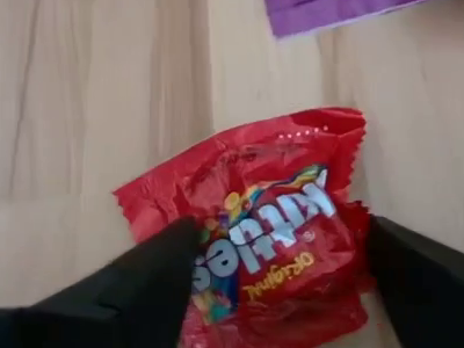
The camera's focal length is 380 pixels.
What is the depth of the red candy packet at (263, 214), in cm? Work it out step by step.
Real size ≈ 5.7 cm
Endpoints: (227, 130), (319, 343)
Apparent size = sqrt((319 - 227)^2 + (343 - 130)^2) = 232 px
Distance = focal length * real size / apparent size = 380 * 5.7 / 232 = 9.3 cm
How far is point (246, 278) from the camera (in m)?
0.09
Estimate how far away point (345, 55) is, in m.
0.11
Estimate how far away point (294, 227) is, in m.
0.09
